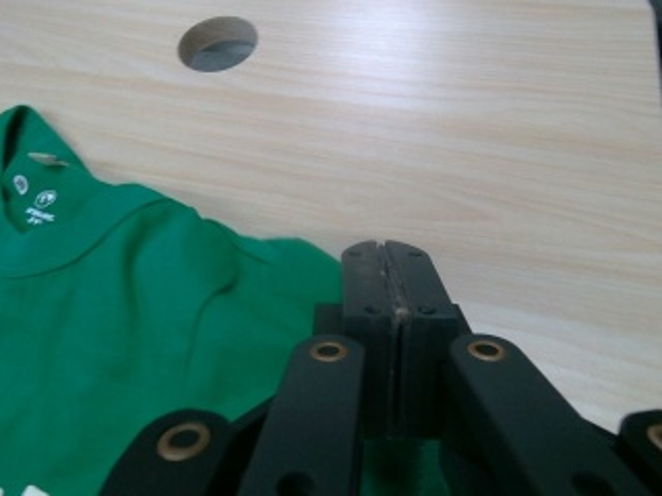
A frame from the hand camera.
- Tell me whether the spot at pixel 420,375 is closer to the camera than the spot at pixel 226,368. Write 1 for yes and 0 for no.
= 1
- Tell me the distance from the viewpoint to the spot at pixel 480,19. Measure in inches. Number only.
= 10.5
- Which has more distance from the camera: the spot at pixel 512,205 or the spot at pixel 9,94?
= spot at pixel 9,94
